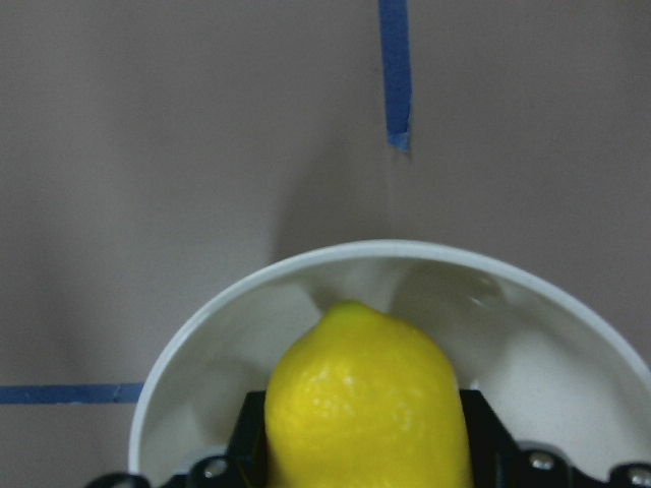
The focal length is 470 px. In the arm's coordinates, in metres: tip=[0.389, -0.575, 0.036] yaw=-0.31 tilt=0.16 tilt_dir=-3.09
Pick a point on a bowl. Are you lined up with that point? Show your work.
Bowl: at (561, 378)
Spot straight below the gripper: (362, 414)
Offset right in the image: about 0.073 m
Offset up in the image: about 0.001 m
Image right, in the arm's axes = (cos(yaw), sin(yaw)) = (cos(-0.31), sin(-0.31)) = (0.952, -0.305)
Image up, in the arm's axes = (-sin(yaw), cos(yaw)) = (0.305, 0.952)
Move = offset right * image right + offset up * image up = 0.073 * (0.952, -0.305) + 0.001 * (0.305, 0.952) = (0.070, -0.021) m
New position = tip + move = (0.389, -0.575) + (0.070, -0.021) = (0.459, -0.596) m
Distance to move = sqrt(0.070^2 + (-0.021)^2) = 0.073 m
Lined up (within 0.02 m)? 0.073 >= 0.02, so no
